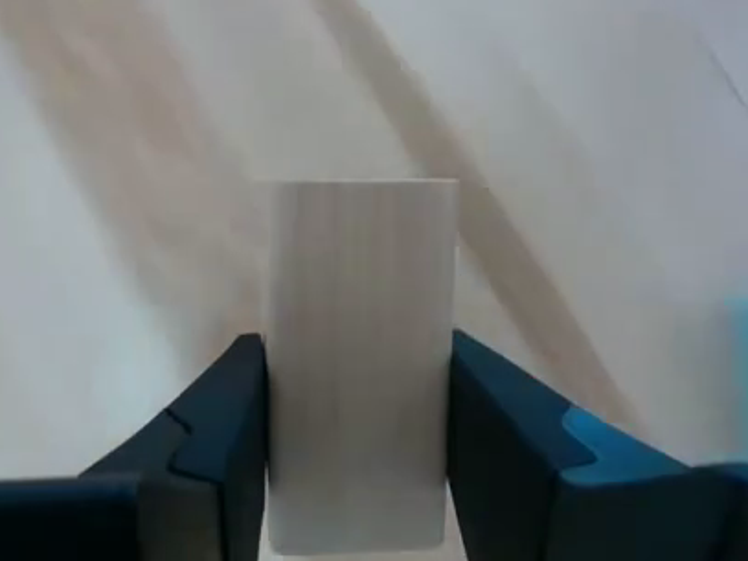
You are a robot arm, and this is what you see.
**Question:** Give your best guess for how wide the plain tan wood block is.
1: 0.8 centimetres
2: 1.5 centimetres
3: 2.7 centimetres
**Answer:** 3: 2.7 centimetres

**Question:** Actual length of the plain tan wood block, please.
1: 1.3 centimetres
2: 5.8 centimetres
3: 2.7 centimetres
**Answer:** 2: 5.8 centimetres

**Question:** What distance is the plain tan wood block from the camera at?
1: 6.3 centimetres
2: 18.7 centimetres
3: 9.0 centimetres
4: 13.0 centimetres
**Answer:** 3: 9.0 centimetres

